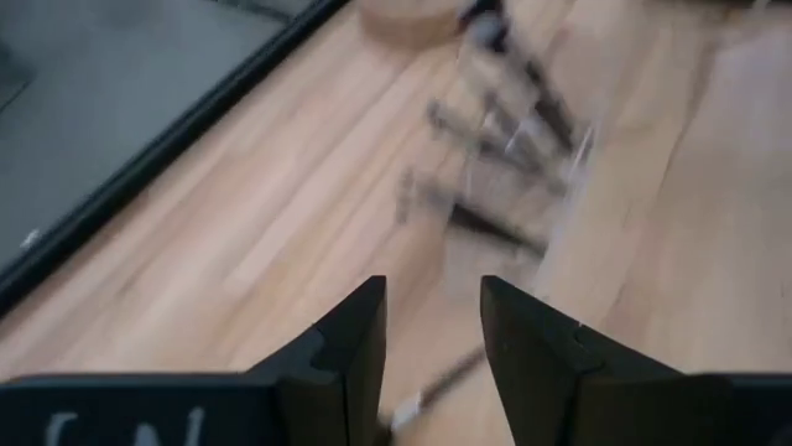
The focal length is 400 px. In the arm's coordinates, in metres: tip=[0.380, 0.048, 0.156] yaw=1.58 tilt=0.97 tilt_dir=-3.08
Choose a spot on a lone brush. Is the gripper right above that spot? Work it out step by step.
Lone brush: at (432, 387)
Spot straight below the gripper: (438, 414)
Offset right in the image ≈ -0.003 m
Offset up in the image ≈ 0.016 m
Image right, in the arm's axes = (cos(yaw), sin(yaw)) = (cos(1.58), sin(1.58)) = (-0.009, 1.000)
Image up, in the arm's axes = (-sin(yaw), cos(yaw)) = (-1.000, -0.009)
Move = offset right × image right + offset up × image up = -0.003 × (-0.009, 1.000) + 0.016 × (-1.000, -0.009) = (-0.016, -0.003) m
New position = tip + move = (0.380, 0.048) + (-0.016, -0.003) = (0.364, 0.045) m
Distance to move = √((-0.016)² + (-0.003)²) = 0.016 m
Lined up (within 0.02 m)? 0.016 < 0.02, so yes
